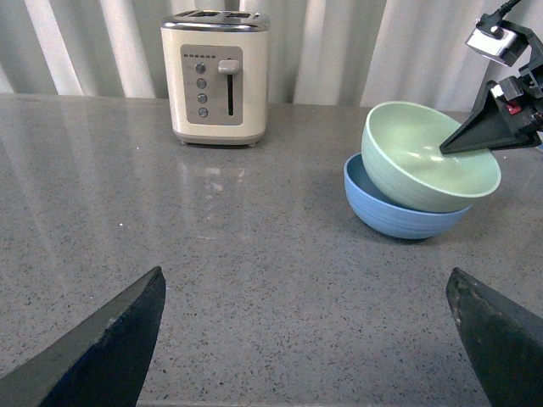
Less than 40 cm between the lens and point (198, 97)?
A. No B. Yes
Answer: A. No
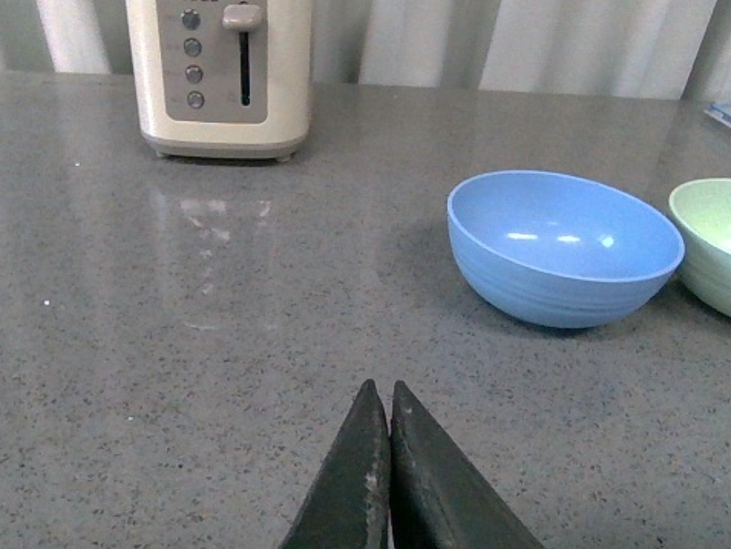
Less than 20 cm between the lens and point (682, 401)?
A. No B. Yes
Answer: A. No
